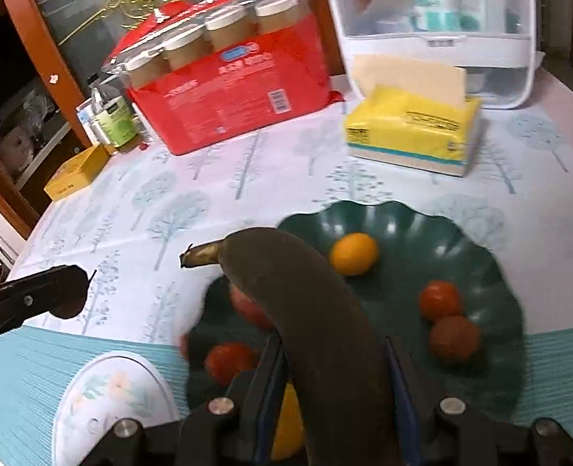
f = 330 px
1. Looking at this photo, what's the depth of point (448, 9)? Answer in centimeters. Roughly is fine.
28 centimeters
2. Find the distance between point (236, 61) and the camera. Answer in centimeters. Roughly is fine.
39 centimeters
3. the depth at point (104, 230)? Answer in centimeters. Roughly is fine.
46 centimeters
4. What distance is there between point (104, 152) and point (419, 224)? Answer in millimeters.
711 millimeters
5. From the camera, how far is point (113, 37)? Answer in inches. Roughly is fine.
22 inches
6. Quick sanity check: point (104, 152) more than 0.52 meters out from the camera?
yes
